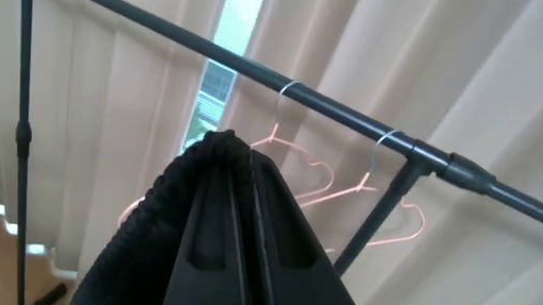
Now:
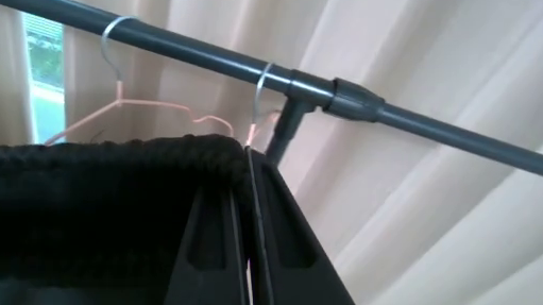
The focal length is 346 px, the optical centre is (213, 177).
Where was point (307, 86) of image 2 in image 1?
[426, 153]
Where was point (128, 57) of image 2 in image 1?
[272, 117]
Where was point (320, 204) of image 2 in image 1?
[415, 287]
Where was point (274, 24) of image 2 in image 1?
[402, 112]
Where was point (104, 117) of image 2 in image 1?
hidden
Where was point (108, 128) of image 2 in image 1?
hidden
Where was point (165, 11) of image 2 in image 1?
[313, 87]
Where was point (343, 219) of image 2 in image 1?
out of view
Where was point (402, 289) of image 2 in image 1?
out of view
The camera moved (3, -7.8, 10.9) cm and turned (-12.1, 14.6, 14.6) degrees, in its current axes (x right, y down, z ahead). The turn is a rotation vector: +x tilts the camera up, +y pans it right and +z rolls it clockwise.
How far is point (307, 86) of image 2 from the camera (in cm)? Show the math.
Match in image 1: (426, 153)
Lens distortion: small
Without the rotation = (426, 153) rotated by (12.1, -14.6, -14.6) degrees = (306, 45)
Disparity in y = 45 − 86 = -41 px
Pixels from centre = 45 − 177 = -132 px
Depth = (focal length × move down − pixels from centre × move ahead) / disparity = (346 × (-7.8) − (-132) × 10.9) / (-41) = (-2698.8 − (-1438.8)) / (-41) = -1260 / (-41) = 30.7 cm
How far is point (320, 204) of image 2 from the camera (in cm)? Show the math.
Match in image 1: (415, 287)
Lens distortion: small
Without the rotation = (415, 287) rotated by (12.1, -14.6, -14.6) degrees = (316, 167)
Disparity in y = 167 − 204 = -37 px
Pixels from centre = 167 − 177 = -10 px
Depth = (focal length × move down − pixels from centre × move ahead) / disparity = (346 × (-7.8) − (-10) × 10.9) / (-37) = (-2698.8 − (-109)) / (-37) = -2589.8 / (-37) = 70.0 cm
